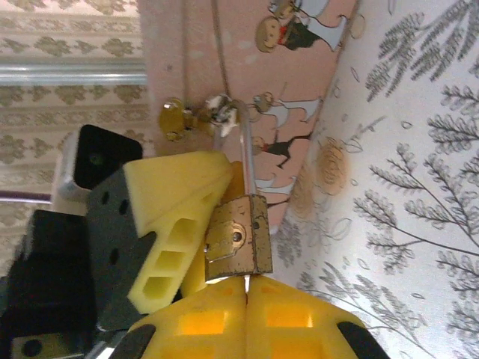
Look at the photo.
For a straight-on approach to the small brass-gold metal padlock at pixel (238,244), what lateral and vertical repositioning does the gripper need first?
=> 0.2 cm left; 1.2 cm up
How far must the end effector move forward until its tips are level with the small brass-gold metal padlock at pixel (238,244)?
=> about 0.8 cm
